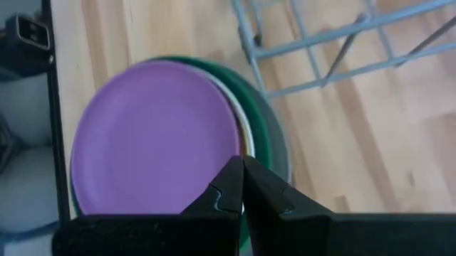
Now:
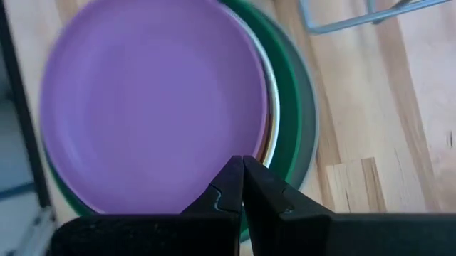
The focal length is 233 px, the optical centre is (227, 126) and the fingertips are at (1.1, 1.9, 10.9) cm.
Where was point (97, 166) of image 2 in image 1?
[109, 200]
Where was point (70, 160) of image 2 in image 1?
[88, 195]
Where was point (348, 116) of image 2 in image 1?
[319, 159]
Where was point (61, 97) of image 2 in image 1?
[89, 145]
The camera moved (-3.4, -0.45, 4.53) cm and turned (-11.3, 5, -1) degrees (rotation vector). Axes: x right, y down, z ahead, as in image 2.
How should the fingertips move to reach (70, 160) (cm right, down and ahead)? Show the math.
Match in image 1: (88, 195)
Lens distortion: small, but the shift is too small to rely on once the turn is undone
Depth by eye: about 21.5 cm
Right of the camera: about -14.7 cm
Down from the camera: about 3.1 cm
From the fingertips = (right, down, depth) - fingertips = (-14.7, 3.1, 21.5) - (1.1, 1.9, 10.9) = (-15.8, 1.2, 10.6) cm
Would closing now pinch that exact spot? no
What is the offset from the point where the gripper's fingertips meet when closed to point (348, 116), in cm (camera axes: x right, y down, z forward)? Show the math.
Match in image 1: (319, 159)
Lens distortion: small
With the camera's turn undone = (319, 159) rotated by (11.3, -5, 1) degrees = (295, 114)
Shift in x = 295 - 348 = -53 px
Pixels from centre = 295 - 227 = 68 px
Depth = (focal length * move right - pixels from centre * move ahead) / shift = (233 * (-3.4) - 68 * 4.53) / (-53) = (-792.2 - 308.04) / (-53) = -1100.24 / (-53) = 20.8 cm
Right of the camera = (x - centre x) * depth / focal length = (348 - 227) * 20.8 / 233 = 10.8 cm
Down from the camera = (y - centre y) * depth / focal length = (116 - 126) * 20.8 / 233 = -0.9 cm
From the fingertips = (right, down, depth) - fingertips = (10.8, -0.9, 20.8) - (1.1, 1.9, 10.9) = (9.7, -2.8, 9.9) cm
Would closing now pinch that exact spot? no
